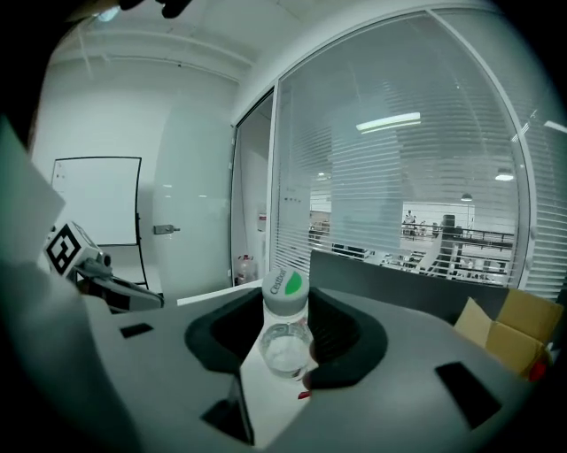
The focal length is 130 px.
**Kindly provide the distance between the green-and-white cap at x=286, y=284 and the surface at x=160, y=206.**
1540 mm.

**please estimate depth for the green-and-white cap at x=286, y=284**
95 mm.

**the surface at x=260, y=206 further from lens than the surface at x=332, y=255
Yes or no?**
Yes.

